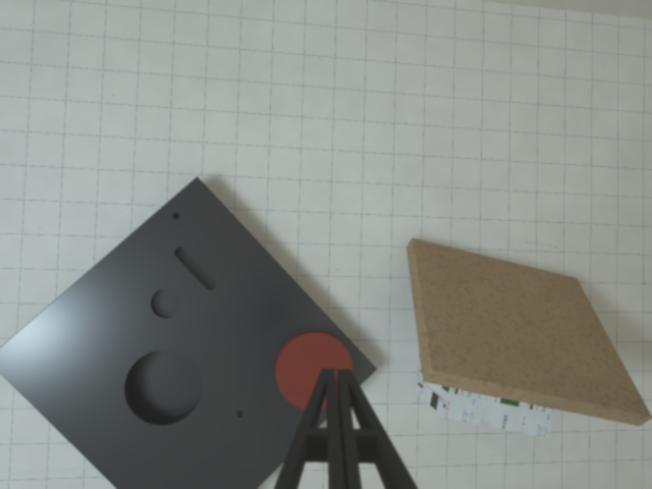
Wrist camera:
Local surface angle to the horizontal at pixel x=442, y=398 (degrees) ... 88°
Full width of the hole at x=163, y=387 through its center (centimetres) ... 4.9 cm
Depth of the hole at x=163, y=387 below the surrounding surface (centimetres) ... 1.5 cm
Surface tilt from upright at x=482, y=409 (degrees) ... 90°
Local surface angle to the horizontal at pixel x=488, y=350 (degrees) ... 47°
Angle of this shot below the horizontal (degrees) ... 83°
